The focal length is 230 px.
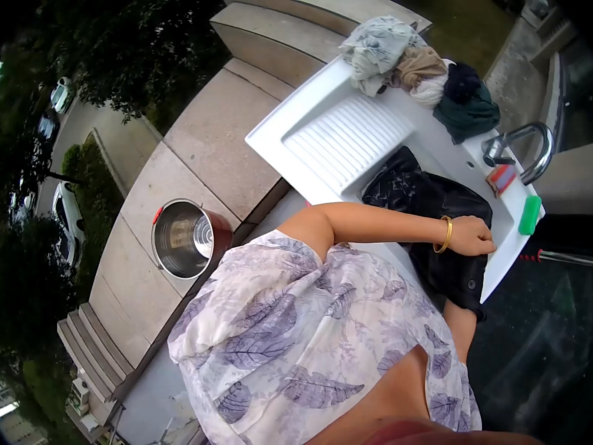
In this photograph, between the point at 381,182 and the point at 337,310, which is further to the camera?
the point at 381,182

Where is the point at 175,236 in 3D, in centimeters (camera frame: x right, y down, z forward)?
(-71.4, 7.6, 122.3)

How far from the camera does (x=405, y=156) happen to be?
57.6 centimetres

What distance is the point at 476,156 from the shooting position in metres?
0.422

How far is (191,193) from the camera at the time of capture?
1.180m

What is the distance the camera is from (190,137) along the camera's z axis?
1204mm

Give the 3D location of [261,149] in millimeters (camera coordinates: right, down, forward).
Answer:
(-79, -170, 511)

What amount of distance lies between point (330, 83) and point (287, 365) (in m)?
0.583

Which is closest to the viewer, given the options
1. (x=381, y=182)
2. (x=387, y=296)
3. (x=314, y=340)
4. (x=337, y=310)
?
(x=314, y=340)

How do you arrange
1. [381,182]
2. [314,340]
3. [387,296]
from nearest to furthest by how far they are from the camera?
[314,340] → [387,296] → [381,182]

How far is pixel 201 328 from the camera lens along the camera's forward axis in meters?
0.127

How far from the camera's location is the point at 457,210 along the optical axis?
40.9cm

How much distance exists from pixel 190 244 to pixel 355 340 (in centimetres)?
117.1

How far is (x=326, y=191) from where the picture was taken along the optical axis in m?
0.498

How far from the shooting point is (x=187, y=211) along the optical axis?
1.237 metres

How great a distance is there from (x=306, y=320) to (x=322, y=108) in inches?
20.34

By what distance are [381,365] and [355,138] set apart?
50.5 cm

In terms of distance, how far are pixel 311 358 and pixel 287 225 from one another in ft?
0.641

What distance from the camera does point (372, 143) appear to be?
1.744 ft

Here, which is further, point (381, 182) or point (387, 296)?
point (381, 182)

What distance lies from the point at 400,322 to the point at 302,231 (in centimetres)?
16.6

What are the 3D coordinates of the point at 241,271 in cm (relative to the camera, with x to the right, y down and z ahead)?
(-4.6, 4.1, 18.5)
